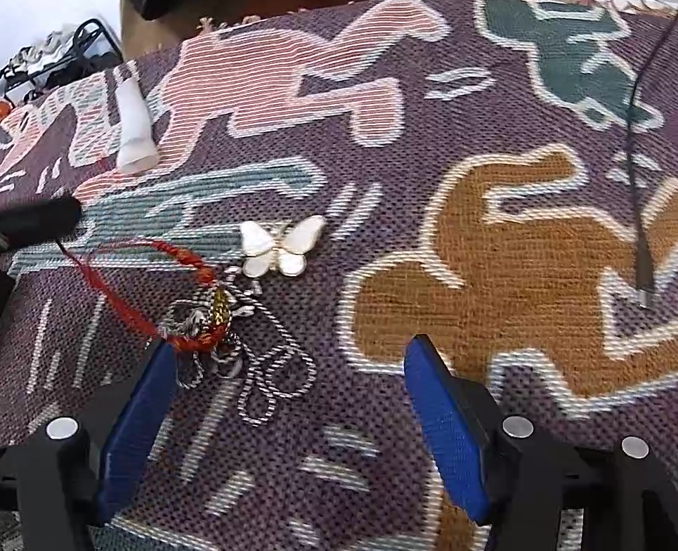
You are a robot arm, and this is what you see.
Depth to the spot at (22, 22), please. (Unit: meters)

~1.355 meters

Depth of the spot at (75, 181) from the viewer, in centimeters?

~27.7 centimeters

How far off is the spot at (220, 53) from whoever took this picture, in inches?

~11.1 inches

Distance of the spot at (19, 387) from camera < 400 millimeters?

yes

